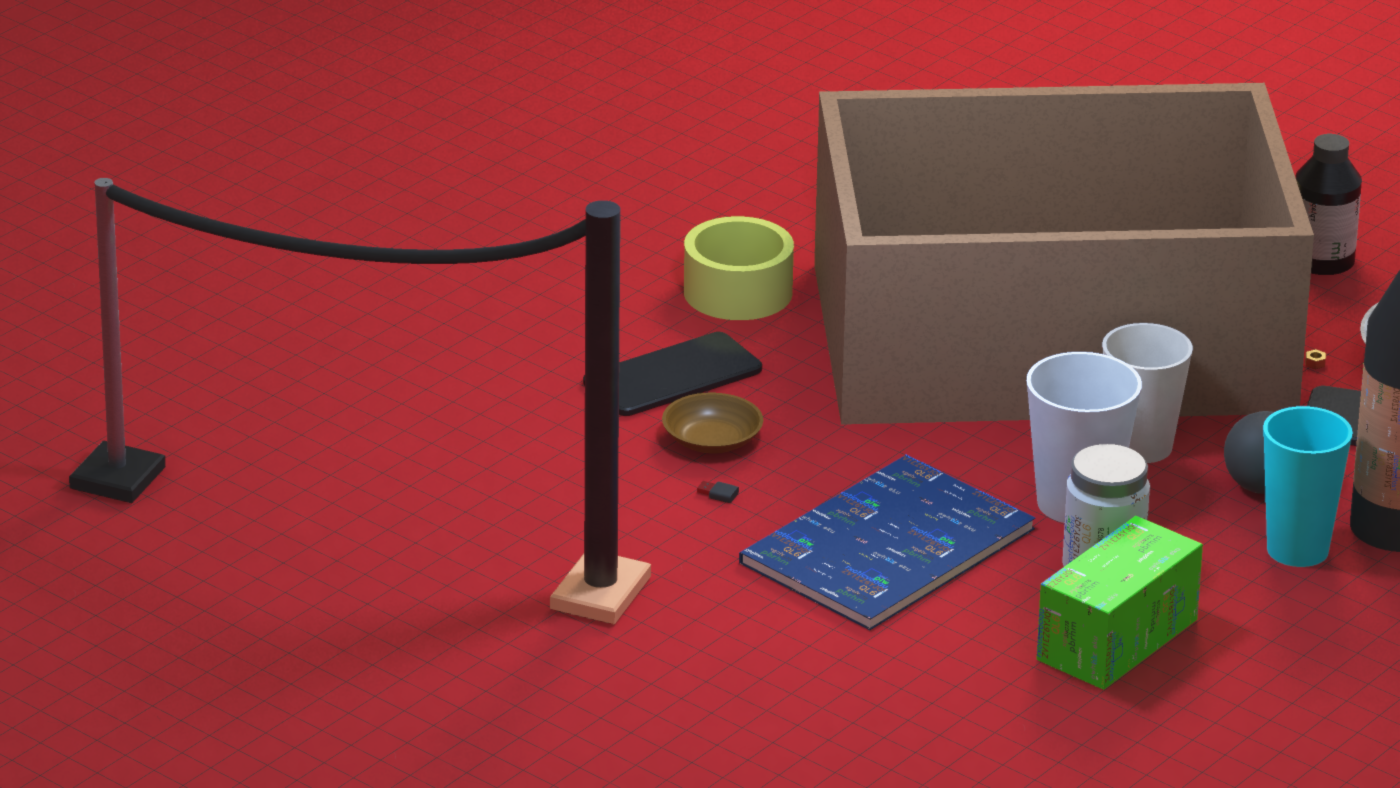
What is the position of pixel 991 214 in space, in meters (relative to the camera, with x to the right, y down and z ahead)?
(0.250, -0.154, 4.776)

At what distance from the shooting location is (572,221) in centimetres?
486.5

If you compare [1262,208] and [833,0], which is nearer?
[1262,208]

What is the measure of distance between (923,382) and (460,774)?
62.2cm

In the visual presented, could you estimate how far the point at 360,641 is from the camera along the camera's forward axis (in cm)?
430.4

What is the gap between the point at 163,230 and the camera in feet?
15.884

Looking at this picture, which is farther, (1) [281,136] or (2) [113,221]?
(1) [281,136]

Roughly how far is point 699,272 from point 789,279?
80 millimetres

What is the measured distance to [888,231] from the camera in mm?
4777

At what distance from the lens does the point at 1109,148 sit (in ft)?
15.582

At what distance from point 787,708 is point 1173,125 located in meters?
0.767

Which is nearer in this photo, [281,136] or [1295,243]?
[1295,243]

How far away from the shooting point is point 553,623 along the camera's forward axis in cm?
432.9

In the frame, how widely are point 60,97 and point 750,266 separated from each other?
724 mm

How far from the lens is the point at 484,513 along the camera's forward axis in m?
4.462

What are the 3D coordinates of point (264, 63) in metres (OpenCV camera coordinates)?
(-0.399, -0.302, 5.105)

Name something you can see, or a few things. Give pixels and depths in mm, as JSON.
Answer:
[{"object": "cup", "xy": [1159, 381], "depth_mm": 4490}, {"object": "USB stick", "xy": [719, 491], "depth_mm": 4481}]

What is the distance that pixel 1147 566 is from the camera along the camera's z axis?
14.042ft
